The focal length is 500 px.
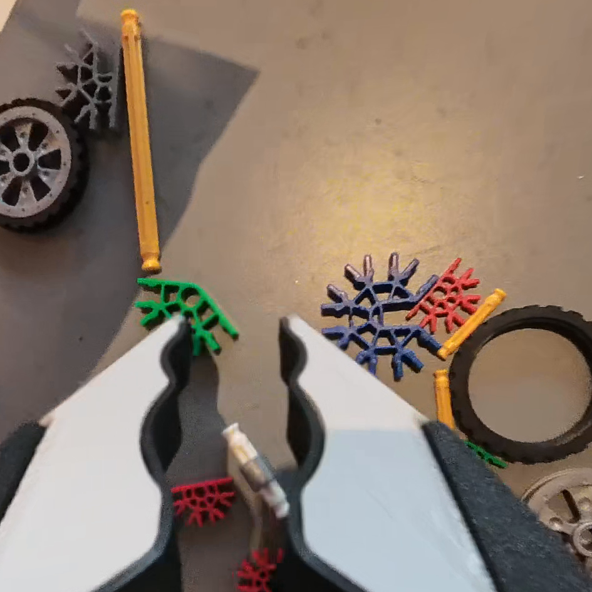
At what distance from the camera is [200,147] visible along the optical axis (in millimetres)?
178

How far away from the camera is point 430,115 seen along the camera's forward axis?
0.565 feet

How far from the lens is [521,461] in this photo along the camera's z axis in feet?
0.497

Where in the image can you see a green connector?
(186, 312)

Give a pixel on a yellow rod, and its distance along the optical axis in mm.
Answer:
[141,140], 173 mm

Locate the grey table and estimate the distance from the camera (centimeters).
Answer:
(418, 36), 17.6 centimeters

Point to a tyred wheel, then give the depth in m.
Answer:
[27,172], 0.175 m

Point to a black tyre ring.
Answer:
(538, 383)

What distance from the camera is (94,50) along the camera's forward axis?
17.9 centimetres

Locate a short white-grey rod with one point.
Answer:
[252, 468]

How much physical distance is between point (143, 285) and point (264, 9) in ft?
0.322

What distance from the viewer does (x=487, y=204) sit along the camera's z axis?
166 mm

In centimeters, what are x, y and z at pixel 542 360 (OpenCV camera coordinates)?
(7.1, 2.1, 15.8)

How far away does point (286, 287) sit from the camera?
6.61 inches

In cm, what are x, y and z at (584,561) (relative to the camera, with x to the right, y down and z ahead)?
(8.1, 7.7, 14.4)

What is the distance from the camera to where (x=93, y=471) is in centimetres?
7.6

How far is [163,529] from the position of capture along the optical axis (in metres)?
0.067
